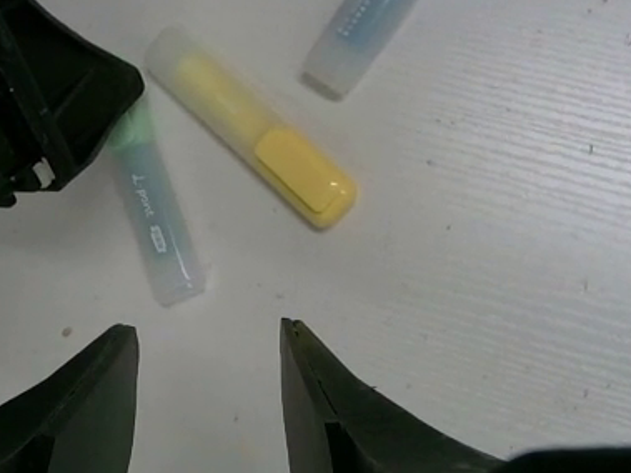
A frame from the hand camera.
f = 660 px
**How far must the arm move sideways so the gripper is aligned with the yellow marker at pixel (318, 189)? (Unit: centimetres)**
right by 4.2 centimeters

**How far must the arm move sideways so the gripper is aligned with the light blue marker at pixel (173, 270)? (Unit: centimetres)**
left by 2.1 centimeters

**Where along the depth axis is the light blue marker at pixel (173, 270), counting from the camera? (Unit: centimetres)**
30.5 centimeters

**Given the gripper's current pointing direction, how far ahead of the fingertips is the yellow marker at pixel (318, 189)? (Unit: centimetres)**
11.3 centimeters

